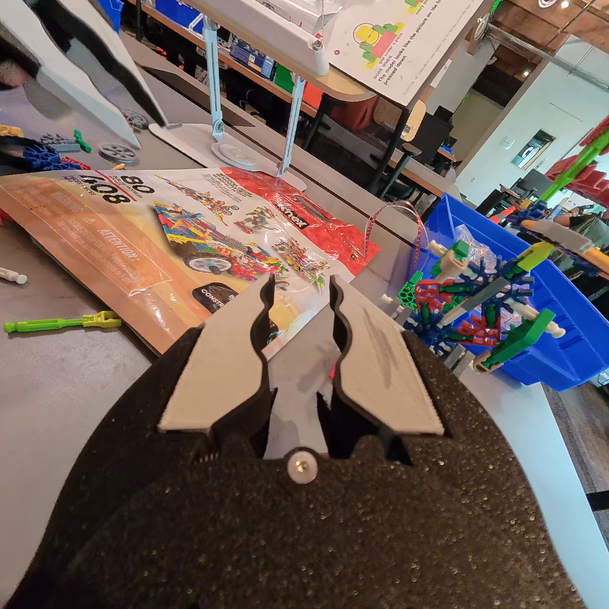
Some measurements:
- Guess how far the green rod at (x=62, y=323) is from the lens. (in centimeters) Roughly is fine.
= 15
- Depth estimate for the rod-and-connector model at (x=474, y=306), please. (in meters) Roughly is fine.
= 0.16
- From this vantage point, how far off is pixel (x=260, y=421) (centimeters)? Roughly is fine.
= 7
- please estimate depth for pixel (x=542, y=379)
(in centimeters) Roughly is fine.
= 30
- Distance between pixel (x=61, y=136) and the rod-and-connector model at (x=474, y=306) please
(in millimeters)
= 432
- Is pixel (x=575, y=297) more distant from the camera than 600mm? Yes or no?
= no
